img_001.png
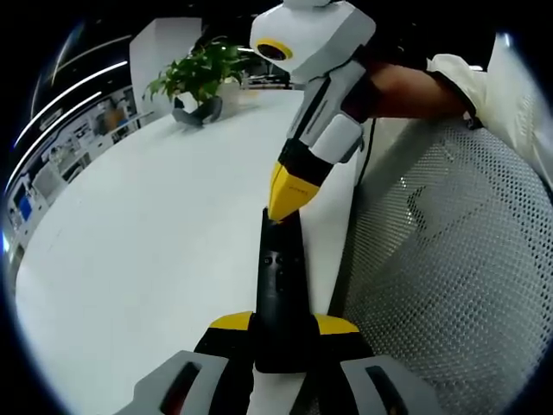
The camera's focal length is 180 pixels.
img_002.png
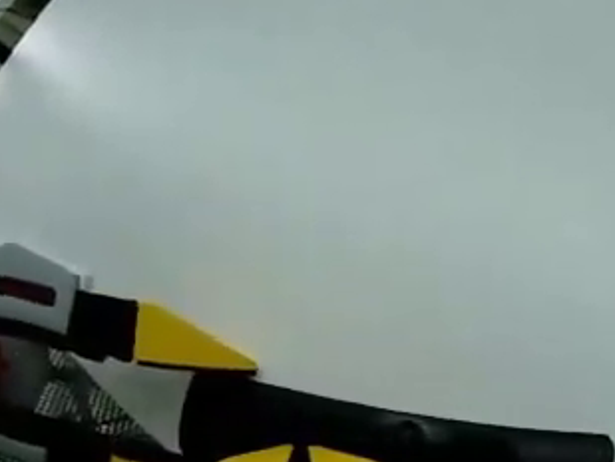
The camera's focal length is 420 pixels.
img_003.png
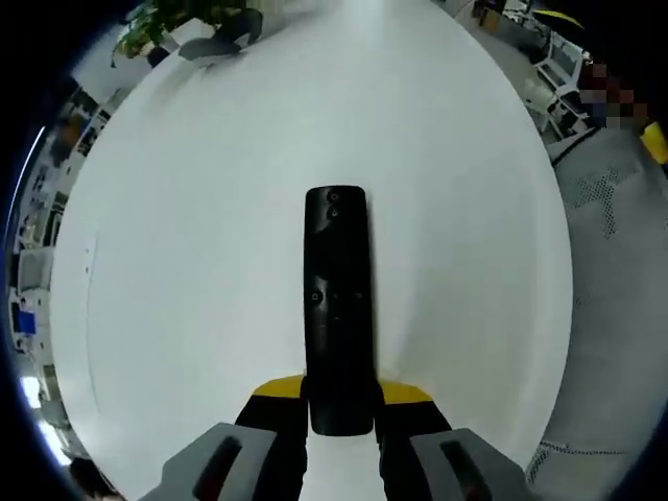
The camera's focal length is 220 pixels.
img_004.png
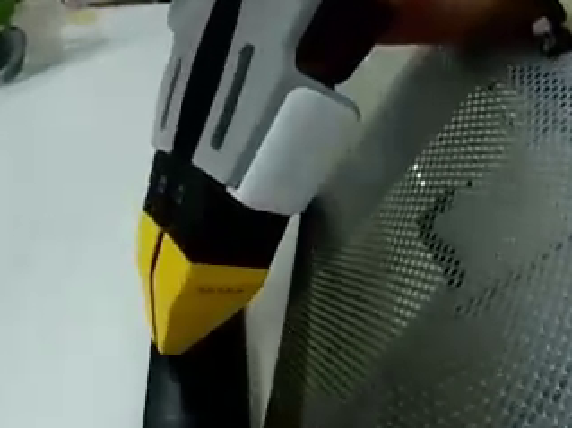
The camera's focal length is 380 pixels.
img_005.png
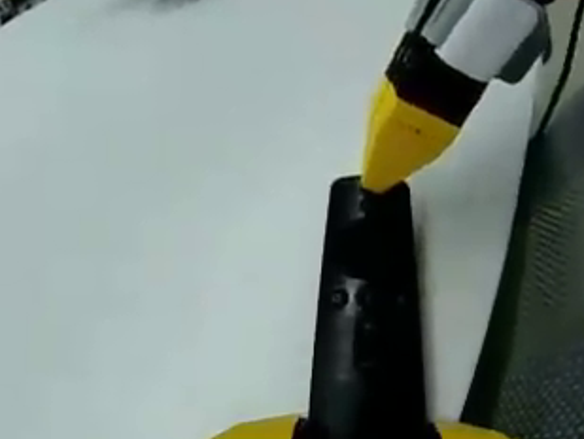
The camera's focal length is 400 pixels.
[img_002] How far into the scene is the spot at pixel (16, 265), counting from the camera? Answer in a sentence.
From where the picture was taken, the spot at pixel (16, 265) is about 11.6 cm away.
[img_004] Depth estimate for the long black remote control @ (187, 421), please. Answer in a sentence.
Measured from the camera, the long black remote control @ (187, 421) is 9.6 cm away.
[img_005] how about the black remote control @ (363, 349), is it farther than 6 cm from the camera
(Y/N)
Y
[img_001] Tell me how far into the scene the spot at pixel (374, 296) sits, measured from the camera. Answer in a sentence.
The spot at pixel (374, 296) has a depth from the camera of 12.9 cm.
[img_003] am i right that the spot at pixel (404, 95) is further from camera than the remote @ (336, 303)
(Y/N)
Y
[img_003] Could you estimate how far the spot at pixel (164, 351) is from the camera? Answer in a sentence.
The spot at pixel (164, 351) lies at roughly 13.6 cm from the camera.
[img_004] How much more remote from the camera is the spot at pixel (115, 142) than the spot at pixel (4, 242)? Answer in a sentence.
The depth of the spot at pixel (115, 142) exceeds that of the spot at pixel (4, 242) by 10.6 cm.
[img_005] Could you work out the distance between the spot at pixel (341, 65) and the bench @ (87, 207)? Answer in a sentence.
In the real scene, the spot at pixel (341, 65) and the bench @ (87, 207) are separated by 21.1 cm, point to point.
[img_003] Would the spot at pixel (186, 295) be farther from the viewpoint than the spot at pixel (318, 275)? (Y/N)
Y
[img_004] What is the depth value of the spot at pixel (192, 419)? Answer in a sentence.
The scene depth at the spot at pixel (192, 419) is 9.7 cm.
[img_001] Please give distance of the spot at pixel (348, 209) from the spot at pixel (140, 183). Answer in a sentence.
Measured point to point, the spot at pixel (348, 209) and the spot at pixel (140, 183) are 36.0 cm apart.
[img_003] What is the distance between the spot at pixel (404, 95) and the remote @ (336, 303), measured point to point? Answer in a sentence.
The Euclidean distance from the spot at pixel (404, 95) to the remote @ (336, 303) measures 20.9 cm.
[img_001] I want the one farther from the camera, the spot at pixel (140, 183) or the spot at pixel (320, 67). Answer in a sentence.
When the spot at pixel (140, 183) and the spot at pixel (320, 67) are compared by camera distance, the farther is the spot at pixel (140, 183).
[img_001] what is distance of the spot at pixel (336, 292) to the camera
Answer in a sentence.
Relative to the camera, the spot at pixel (336, 292) sits at a depth of 14.3 cm.
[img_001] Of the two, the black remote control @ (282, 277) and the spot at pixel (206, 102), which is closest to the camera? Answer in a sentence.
Between the black remote control @ (282, 277) and the spot at pixel (206, 102), the one more in the foreground is the black remote control @ (282, 277).
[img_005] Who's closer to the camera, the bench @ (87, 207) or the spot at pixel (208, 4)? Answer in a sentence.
Between the bench @ (87, 207) and the spot at pixel (208, 4), the lens is nearest to the bench @ (87, 207).
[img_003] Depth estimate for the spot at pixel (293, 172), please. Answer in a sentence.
Looking through the camera, the spot at pixel (293, 172) is about 15.4 cm away.
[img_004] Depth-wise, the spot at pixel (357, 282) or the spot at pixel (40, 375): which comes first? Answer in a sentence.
Comparing how far the spot at pixel (357, 282) and the spot at pixel (40, 375) are from the camera, the nearer is the spot at pixel (40, 375).
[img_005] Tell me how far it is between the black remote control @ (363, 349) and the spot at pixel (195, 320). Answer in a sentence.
Going straight from the black remote control @ (363, 349) to the spot at pixel (195, 320) covers 7.7 cm.
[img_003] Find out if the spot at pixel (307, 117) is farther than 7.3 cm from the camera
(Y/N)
Y
